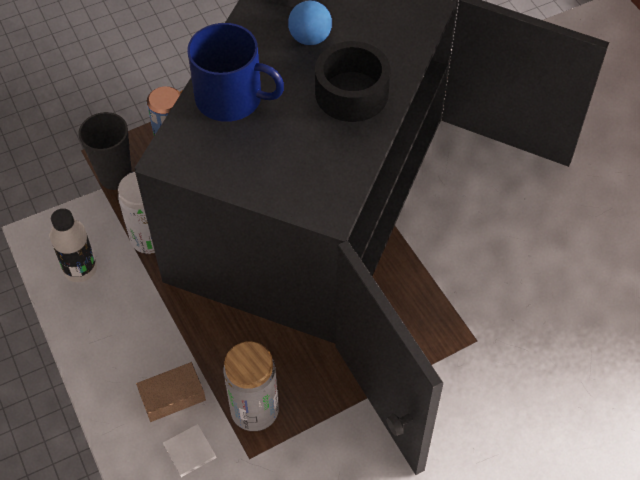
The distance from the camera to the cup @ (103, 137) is 1.63 metres.
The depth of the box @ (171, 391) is 1.44 metres.
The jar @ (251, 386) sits 1.32 metres from the camera.
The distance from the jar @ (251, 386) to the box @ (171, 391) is 0.17 metres.
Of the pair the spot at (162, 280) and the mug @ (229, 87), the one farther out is the spot at (162, 280).
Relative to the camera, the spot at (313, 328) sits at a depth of 1.50 metres.
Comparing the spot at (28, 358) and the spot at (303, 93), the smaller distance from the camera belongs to the spot at (303, 93).
